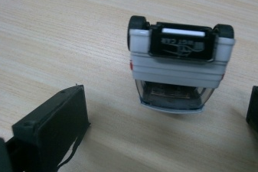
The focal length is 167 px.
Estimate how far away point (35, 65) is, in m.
0.12
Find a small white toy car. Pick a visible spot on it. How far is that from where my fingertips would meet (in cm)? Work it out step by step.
Where the fingertips would meet: pixel (164, 89), depth ≈ 11.2 cm
Small white toy car: pixel (179, 63), depth ≈ 5.9 cm
Ahead = object depth − fingertip depth = 5.9 − 11.2 = -5.3 cm
Right of the fingertips ≈ 0.1 cm
Down from the fingertips ≈ -1.2 cm
Straight-line distance = √(ahead² + right² + down²) = √((-5.3)² + 0.1² + (-1.2)²) = 5.4 cm
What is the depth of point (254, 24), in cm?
13.2
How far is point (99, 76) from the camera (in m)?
0.11
